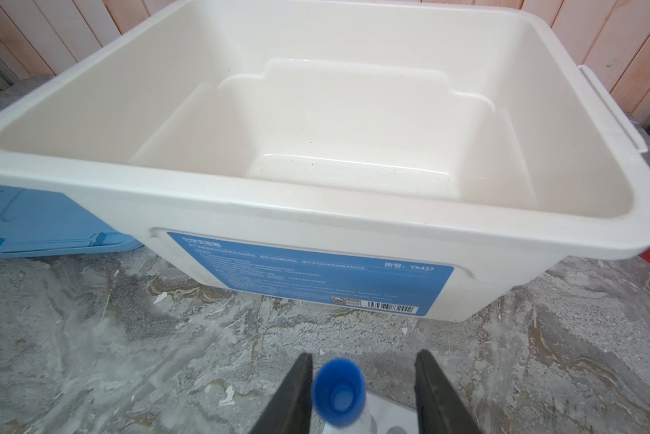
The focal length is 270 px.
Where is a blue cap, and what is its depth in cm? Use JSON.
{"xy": [338, 381], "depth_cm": 7.9}
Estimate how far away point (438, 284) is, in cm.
17.3
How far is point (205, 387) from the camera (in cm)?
21.9
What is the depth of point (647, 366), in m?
0.230
